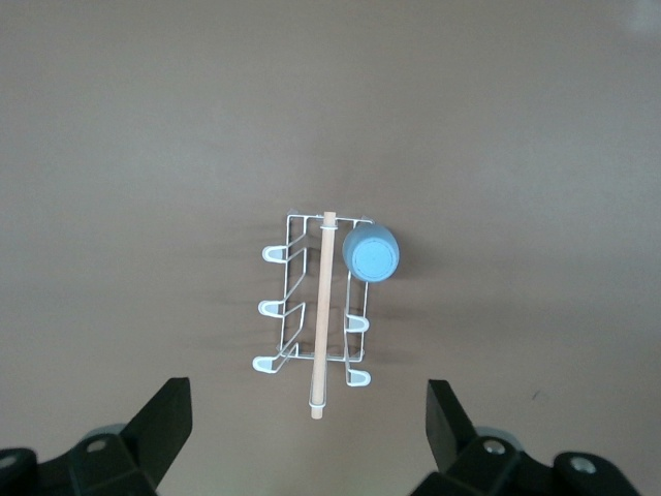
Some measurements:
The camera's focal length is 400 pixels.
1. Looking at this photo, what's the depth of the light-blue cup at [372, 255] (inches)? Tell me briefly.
Maybe 18.5in.
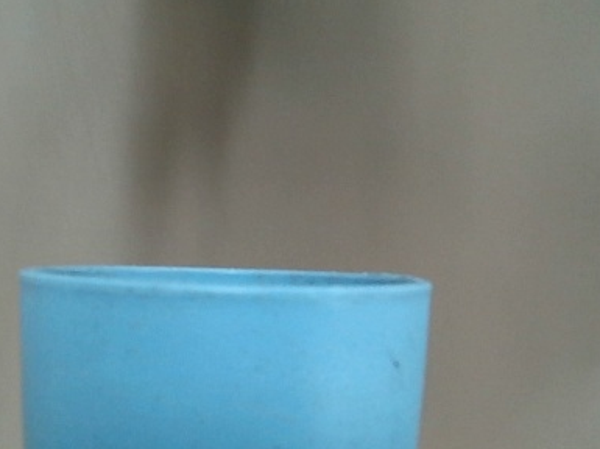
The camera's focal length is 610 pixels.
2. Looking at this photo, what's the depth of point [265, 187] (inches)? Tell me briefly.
Maybe 18.3in.
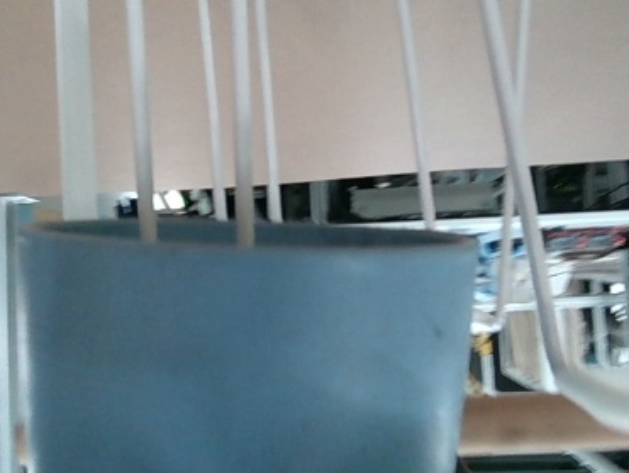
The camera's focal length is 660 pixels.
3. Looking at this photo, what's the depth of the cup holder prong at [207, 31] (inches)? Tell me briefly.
Maybe 12.8in.
